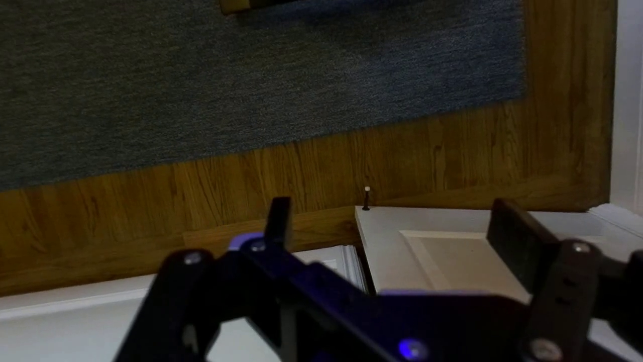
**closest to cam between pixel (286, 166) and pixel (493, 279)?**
pixel (493, 279)

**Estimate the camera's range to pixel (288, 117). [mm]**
1186

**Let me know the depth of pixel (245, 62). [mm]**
1135

